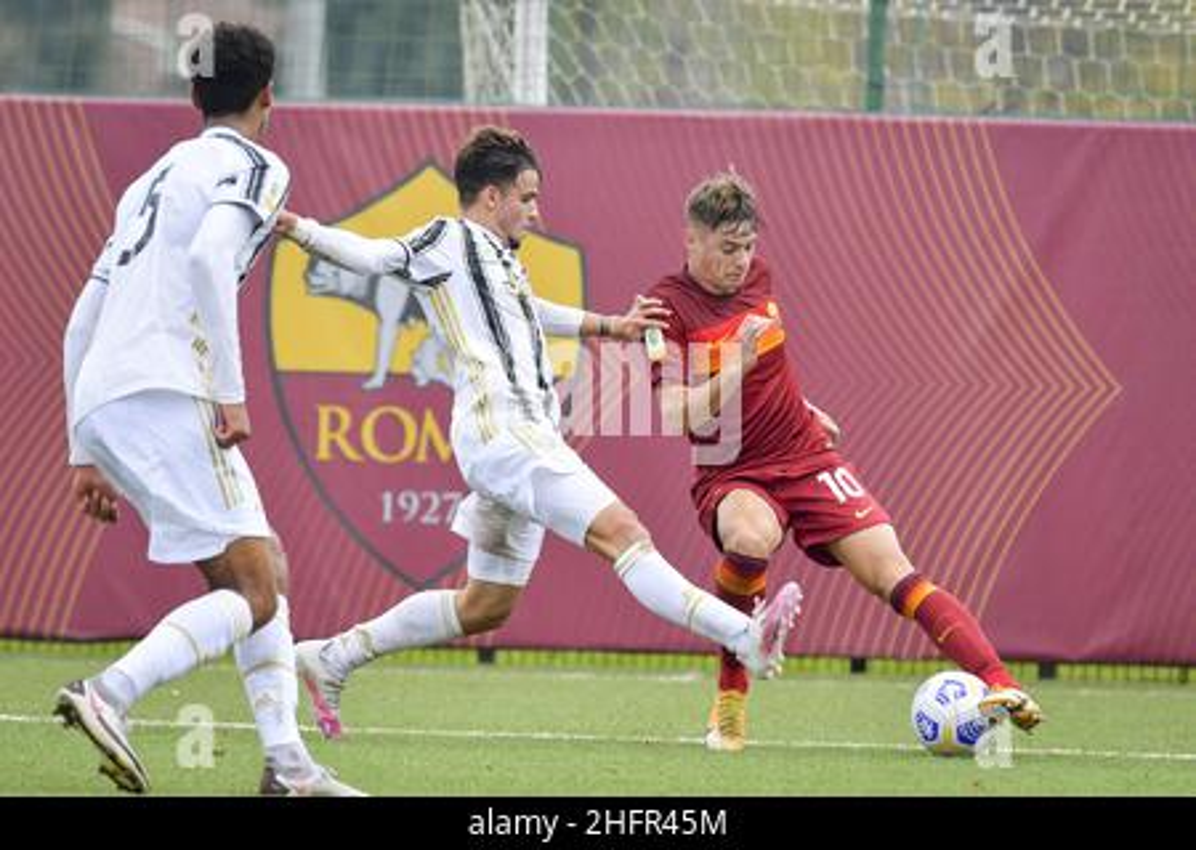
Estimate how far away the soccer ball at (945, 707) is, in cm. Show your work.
Edges: (950, 670), (950, 756)
Actual size ≈ 25.3 cm
Apparent size = 756 - 670 = 86 px
Focal length ≈ 5030 px
Distance = focal length * actual size / apparent size = 5030 * 25.3 / 86 = 1479.8 cm
